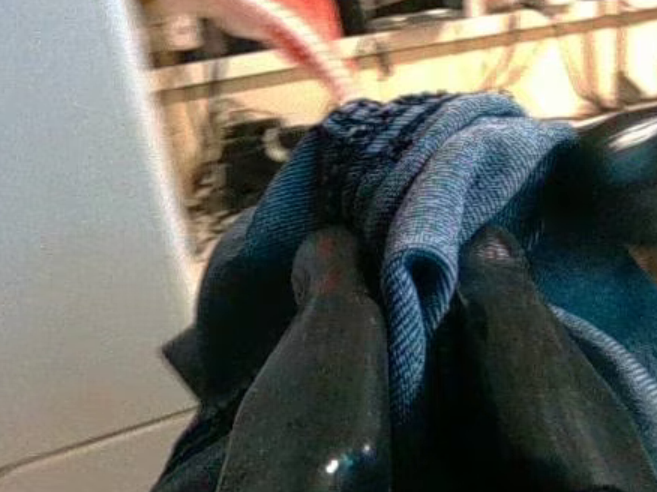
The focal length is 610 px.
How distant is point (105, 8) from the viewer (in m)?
0.262

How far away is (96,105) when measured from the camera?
26.7 centimetres

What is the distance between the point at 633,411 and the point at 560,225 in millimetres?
35

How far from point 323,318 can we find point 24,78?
0.238 m

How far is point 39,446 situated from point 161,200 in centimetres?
12.9

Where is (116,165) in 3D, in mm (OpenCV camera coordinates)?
(-94, -36, 276)

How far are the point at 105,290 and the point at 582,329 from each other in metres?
0.243

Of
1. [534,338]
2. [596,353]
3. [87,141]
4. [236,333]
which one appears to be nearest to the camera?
[534,338]

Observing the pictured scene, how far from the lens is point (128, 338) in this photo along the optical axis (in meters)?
0.297

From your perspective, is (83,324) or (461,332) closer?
(461,332)

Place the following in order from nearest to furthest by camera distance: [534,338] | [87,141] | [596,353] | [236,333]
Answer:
[534,338] < [596,353] < [236,333] < [87,141]

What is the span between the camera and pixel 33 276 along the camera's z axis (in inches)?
10.89

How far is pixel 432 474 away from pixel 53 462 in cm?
28.3

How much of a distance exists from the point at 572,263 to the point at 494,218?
2.4 centimetres

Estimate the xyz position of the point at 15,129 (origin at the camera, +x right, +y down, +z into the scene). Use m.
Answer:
(-0.131, -0.049, 0.259)

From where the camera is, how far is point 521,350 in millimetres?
64

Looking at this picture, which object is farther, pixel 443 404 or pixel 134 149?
pixel 134 149

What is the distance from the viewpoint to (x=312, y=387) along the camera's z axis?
0.062 m

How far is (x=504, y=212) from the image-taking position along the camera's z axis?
0.314 ft

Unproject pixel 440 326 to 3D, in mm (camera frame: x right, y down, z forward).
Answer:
(13, 9, 72)

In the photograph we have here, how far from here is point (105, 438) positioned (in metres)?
0.308

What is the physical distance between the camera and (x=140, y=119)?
27.6 cm

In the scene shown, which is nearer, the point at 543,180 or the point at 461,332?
the point at 461,332
